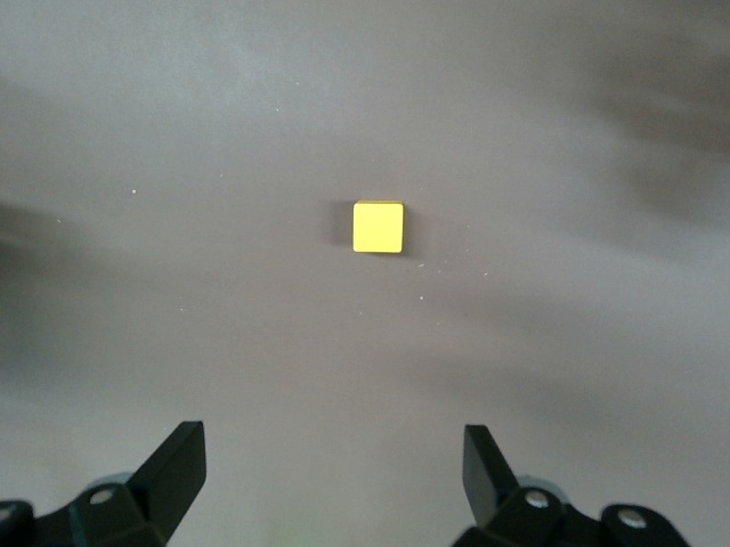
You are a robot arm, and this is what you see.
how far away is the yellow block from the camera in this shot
452 millimeters, roughly.
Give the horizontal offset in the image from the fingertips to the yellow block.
It's 23 millimeters right.
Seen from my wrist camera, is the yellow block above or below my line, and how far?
Estimate: 83 millimeters up.
